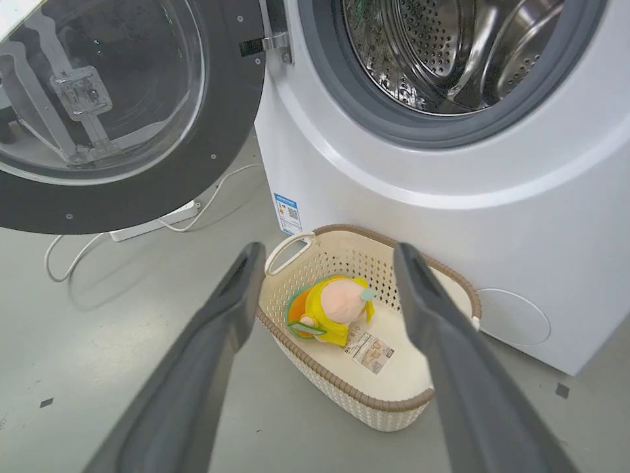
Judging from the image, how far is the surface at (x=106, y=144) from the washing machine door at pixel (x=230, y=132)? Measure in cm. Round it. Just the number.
17
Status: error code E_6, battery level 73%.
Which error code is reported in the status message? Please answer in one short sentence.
The reported error code is E_6.
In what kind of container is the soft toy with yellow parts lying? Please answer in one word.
Basket
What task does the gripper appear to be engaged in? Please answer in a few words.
Loading or unloading laundry
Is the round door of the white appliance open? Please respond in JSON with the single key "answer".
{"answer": "yes"}
